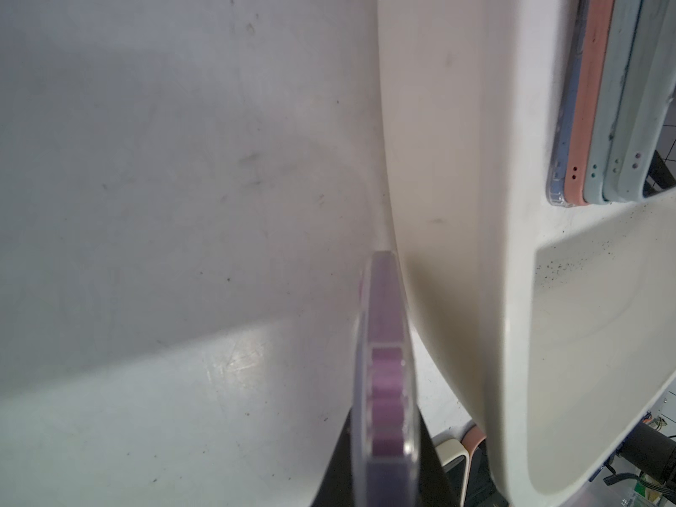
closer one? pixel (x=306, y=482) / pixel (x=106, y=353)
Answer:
Pixel (x=106, y=353)
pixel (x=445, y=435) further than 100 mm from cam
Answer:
Yes
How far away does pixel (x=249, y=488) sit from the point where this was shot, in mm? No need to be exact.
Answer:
135 mm
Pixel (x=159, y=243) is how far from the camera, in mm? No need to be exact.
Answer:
94 mm
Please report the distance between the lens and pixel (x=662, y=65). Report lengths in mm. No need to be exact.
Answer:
108 mm
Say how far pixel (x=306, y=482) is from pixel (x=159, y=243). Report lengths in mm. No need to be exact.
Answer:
132 mm
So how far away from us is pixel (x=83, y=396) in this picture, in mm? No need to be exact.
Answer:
98 mm
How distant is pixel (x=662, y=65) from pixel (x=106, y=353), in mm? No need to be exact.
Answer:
239 mm
